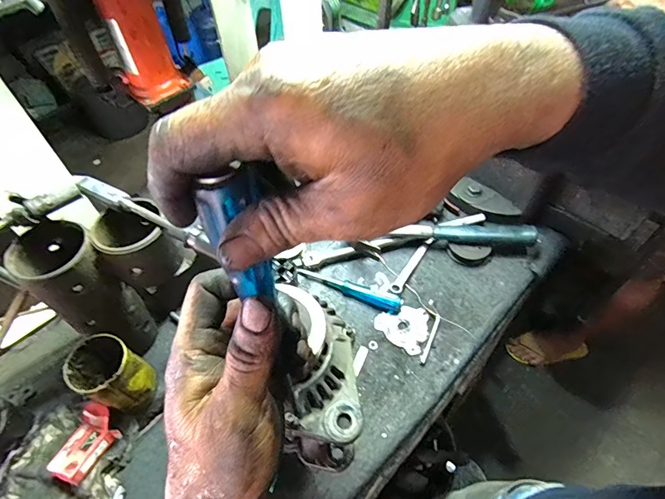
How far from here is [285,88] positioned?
0.421ft

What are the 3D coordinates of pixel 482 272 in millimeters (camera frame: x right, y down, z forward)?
(266, 40, 701)

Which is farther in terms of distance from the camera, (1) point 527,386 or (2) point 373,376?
(1) point 527,386

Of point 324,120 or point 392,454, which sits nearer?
point 324,120

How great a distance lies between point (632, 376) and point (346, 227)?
5.607ft

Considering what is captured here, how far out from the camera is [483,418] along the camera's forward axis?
1284mm

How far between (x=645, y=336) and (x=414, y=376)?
1344 mm

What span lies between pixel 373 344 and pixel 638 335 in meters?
1.356

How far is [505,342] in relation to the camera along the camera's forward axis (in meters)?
1.449

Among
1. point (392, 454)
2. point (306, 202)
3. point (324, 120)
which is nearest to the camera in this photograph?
point (324, 120)

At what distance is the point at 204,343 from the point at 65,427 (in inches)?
19.51

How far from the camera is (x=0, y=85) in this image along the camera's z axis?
22.28 inches

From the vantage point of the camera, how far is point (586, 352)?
1434 mm

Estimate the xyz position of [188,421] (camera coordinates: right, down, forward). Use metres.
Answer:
(-0.072, 0.085, 0.195)

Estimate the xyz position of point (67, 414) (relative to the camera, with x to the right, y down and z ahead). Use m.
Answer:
(-0.381, 0.238, 0.567)

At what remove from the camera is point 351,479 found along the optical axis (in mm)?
521

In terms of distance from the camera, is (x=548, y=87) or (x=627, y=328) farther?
(x=627, y=328)

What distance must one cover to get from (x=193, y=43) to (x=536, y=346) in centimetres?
241.4

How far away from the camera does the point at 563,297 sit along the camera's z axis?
5.057 ft

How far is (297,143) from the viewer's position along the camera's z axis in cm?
13.5

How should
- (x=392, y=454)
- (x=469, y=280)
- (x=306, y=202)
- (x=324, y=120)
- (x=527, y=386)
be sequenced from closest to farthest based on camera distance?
1. (x=324, y=120)
2. (x=306, y=202)
3. (x=392, y=454)
4. (x=469, y=280)
5. (x=527, y=386)

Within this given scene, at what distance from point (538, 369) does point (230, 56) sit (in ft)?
4.797

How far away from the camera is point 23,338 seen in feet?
2.019
